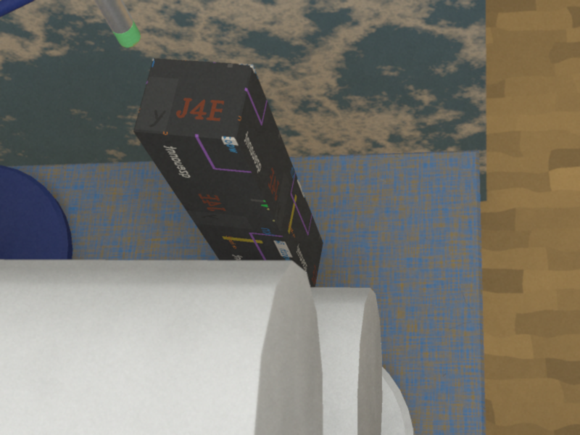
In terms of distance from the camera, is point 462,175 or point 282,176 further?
point 462,175

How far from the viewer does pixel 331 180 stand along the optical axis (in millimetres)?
636

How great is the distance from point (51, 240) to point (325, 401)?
0.30 meters

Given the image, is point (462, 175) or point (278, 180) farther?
point (462, 175)

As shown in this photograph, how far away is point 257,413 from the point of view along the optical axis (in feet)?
0.72

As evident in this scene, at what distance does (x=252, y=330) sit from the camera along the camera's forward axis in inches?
8.99

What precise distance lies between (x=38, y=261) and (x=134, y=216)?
0.38m

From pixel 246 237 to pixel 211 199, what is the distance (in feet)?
0.16

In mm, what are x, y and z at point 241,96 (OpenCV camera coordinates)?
(-20, -51, 428)

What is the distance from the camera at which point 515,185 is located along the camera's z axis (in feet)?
4.54

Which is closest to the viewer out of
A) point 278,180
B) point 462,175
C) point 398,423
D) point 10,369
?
point 10,369

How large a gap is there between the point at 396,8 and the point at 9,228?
1.596 feet

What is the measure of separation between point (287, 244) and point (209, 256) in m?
0.11

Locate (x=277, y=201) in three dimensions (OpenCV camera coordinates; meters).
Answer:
(-0.006, -0.008, 0.499)

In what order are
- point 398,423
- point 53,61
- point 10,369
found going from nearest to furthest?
point 10,369
point 398,423
point 53,61

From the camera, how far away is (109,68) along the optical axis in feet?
3.65

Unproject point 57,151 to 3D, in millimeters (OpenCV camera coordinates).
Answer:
(-302, -85, 1311)

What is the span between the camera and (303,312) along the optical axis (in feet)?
0.90

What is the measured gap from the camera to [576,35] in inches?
57.47

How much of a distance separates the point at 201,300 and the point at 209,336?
1.2 centimetres

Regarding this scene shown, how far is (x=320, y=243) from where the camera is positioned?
2.009ft

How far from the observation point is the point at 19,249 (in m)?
0.64

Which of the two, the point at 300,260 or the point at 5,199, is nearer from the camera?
the point at 300,260
